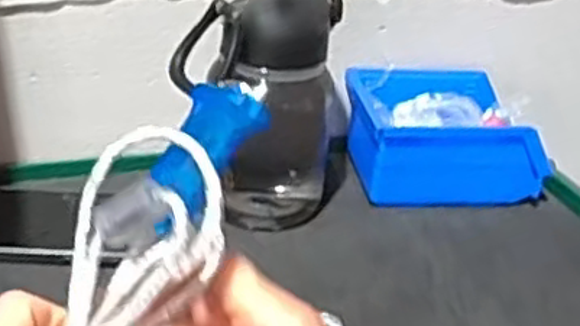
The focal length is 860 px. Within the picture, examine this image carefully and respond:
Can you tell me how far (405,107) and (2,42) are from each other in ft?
1.01

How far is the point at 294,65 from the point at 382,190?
0.405 feet

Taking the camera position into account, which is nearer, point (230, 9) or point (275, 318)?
point (275, 318)

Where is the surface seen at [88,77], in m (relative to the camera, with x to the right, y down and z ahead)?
(-0.147, -0.062, 0.619)

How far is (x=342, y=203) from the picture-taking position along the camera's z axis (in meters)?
0.65

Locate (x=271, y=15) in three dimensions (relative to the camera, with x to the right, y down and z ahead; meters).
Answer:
(-0.012, -0.096, 0.552)

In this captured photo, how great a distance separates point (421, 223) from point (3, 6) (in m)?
0.33

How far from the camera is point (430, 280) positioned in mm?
571

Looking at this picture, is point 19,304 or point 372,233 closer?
point 19,304

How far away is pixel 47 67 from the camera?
1.994ft

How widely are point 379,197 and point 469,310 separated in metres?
0.12

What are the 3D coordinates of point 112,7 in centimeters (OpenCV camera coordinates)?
(-12.7, -11.0, 60.2)

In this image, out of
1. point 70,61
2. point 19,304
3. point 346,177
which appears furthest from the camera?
point 346,177

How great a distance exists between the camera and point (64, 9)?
23.35 inches

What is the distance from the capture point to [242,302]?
1.030 feet

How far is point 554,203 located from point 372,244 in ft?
0.55

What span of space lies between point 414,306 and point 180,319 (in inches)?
9.70

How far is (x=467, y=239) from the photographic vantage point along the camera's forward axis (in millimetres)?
617

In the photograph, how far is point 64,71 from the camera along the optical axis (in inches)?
24.12

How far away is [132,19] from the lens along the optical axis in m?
0.61

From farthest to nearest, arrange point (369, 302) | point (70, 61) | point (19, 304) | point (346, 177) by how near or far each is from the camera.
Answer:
point (346, 177) > point (70, 61) > point (369, 302) > point (19, 304)

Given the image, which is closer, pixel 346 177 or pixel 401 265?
pixel 401 265

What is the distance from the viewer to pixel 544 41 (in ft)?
2.48
